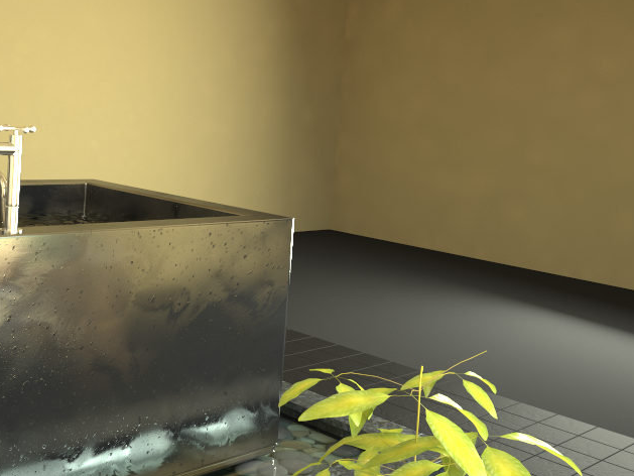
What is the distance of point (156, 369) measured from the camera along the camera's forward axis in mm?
2392

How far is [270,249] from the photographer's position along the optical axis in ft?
8.69

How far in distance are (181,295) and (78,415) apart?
1.35 feet

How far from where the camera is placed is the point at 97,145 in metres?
6.09

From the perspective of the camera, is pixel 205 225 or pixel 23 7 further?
pixel 23 7

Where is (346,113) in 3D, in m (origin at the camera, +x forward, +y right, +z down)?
(7.88, 0.26, -1.10)

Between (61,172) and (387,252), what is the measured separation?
259 cm

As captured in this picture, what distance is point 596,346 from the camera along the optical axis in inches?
182

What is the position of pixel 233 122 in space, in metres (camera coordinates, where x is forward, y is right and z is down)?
(7.01, -0.66, -0.91)

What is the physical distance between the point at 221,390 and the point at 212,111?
4497 mm

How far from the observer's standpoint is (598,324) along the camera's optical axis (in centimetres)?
514

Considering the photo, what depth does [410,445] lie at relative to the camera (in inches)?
25.5

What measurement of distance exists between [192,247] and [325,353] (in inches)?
68.6

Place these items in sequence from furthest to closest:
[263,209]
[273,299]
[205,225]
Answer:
[263,209] > [273,299] > [205,225]

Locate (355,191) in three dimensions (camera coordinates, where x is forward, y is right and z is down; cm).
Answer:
(787, 33, -41)

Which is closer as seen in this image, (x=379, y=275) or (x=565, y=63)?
(x=379, y=275)

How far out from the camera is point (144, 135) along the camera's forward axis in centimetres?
638

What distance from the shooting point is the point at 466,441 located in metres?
0.58

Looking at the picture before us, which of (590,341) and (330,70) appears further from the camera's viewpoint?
(330,70)

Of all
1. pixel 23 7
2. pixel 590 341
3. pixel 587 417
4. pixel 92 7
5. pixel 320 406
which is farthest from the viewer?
pixel 92 7

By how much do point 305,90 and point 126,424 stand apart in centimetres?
553

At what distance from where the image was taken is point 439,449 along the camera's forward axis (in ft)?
2.11

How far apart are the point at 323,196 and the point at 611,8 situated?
114 inches
